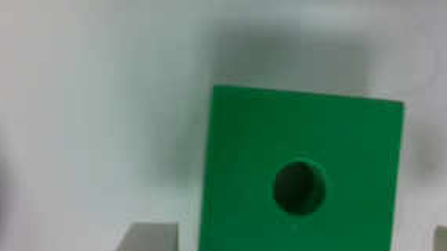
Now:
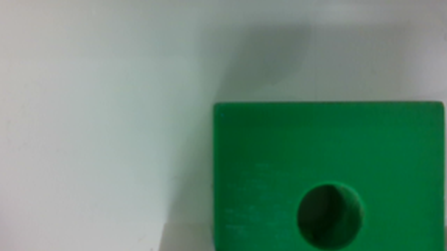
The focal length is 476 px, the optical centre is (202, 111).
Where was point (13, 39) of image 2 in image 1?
[32, 38]
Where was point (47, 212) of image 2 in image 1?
[64, 188]
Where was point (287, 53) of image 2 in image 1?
[272, 48]
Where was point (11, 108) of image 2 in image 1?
[32, 98]
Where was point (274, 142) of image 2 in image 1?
on the gripper
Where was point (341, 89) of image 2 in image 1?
[319, 79]
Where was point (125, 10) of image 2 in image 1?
[130, 11]
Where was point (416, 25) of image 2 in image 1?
[384, 23]
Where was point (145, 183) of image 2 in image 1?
[149, 162]
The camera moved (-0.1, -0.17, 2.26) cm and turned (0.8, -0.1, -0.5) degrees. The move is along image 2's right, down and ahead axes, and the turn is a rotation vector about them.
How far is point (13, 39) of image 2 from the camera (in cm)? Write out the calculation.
Same point in image 1: (32, 38)
Lens distortion: small
Corrected for the turn = (32, 38) rotated by (-0.8, 0.1, 0.5) degrees = (34, 43)
Parallax in x = 34 - 13 = 21 px
Pixels from centre = 34 - 202 = -168 px
Depth = (focal length * move right - pixels from centre * move ahead) / parallax = (476 * (-0.1) - (-168) * 2.26) / 21 = (-47.6 - (-379.68)) / 21 = 332.08 / 21 = 15.8 cm
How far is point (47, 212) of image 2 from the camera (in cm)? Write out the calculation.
Same point in image 1: (64, 188)
Lens distortion: small
Corrected for the turn = (64, 188) rotated by (-0.8, 0.1, 0.5) degrees = (64, 194)
Parallax in y = 194 - 212 = -18 px
Pixels from centre = 194 - 111 = 83 px
Depth = (focal length * move down - pixels from centre * move ahead) / parallax = (476 * (-0.17) - 83 * 2.26) / (-18) = (-80.92 - 187.58) / (-18) = -268.5 / (-18) = 14.9 cm
